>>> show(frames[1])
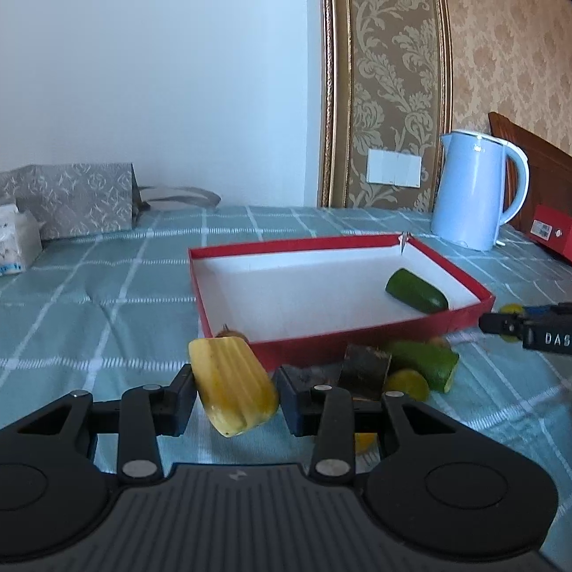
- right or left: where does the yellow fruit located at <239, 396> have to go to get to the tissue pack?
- Left
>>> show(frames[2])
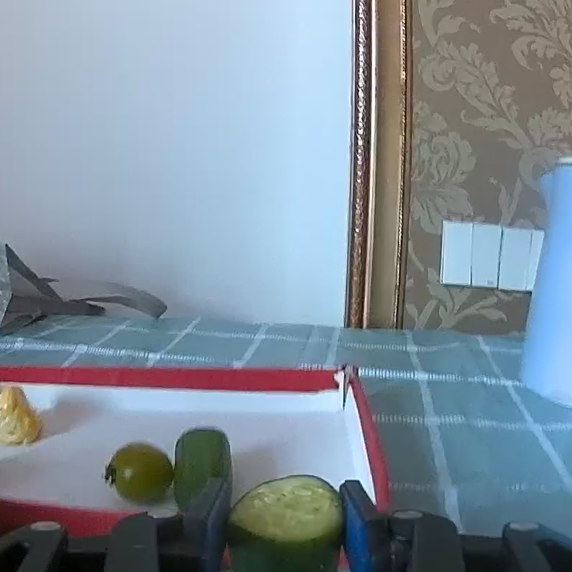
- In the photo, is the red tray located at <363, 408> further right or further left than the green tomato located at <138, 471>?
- Right
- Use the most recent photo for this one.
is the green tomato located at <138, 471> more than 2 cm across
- Yes
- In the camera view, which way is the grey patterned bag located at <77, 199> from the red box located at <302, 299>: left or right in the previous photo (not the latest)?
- Left
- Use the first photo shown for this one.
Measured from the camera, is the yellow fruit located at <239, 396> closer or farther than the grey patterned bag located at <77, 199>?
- Closer
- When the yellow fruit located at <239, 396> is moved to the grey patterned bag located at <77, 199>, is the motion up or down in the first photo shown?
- Up
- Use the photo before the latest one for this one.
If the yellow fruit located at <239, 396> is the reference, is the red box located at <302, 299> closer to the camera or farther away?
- Farther
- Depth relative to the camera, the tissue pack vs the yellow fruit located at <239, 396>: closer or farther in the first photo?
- Farther
